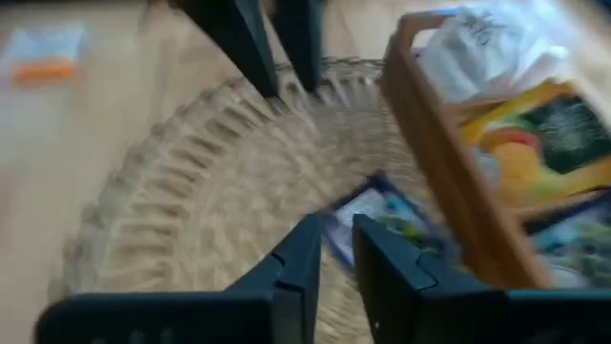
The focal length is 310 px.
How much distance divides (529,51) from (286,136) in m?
0.185

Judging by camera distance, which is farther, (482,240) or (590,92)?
(590,92)

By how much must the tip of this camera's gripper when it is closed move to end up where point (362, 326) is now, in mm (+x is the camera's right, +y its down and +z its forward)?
(20, 69, 66)

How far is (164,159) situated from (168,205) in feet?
0.148

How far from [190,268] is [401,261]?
16.4cm

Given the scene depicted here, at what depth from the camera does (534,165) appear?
0.188 metres

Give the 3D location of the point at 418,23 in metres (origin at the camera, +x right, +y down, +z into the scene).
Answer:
(0.087, -0.118, 0.243)

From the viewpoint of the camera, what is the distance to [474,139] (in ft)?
0.680

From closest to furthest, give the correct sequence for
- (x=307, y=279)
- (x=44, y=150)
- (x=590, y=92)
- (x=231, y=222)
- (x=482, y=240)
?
(x=307, y=279), (x=482, y=240), (x=231, y=222), (x=44, y=150), (x=590, y=92)

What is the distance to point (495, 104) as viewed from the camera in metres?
0.211

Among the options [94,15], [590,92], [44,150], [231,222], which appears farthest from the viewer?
[94,15]

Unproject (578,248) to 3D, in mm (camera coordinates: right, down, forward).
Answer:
(144, 41, 164)

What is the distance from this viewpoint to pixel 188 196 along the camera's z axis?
0.226 meters

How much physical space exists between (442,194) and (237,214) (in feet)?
0.468

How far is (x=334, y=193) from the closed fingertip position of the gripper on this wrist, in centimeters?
11.9

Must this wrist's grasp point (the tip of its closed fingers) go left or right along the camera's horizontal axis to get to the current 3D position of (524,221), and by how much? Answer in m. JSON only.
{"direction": "right", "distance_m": 0.112}

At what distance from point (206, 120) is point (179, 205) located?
8.6 centimetres

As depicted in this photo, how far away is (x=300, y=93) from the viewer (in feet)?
0.961

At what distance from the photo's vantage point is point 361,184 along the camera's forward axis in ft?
0.760

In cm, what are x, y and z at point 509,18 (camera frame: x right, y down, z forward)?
(14.8, -11.4, 22.5)

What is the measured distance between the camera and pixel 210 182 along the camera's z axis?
0.763 ft

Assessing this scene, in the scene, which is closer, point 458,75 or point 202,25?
point 202,25

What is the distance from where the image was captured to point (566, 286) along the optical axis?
156mm

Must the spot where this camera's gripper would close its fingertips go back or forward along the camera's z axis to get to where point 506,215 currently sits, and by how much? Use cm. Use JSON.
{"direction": "forward", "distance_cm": 5.9}

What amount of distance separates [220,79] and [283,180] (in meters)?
0.138

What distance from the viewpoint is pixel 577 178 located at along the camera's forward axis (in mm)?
176

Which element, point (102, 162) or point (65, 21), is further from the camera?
point (65, 21)
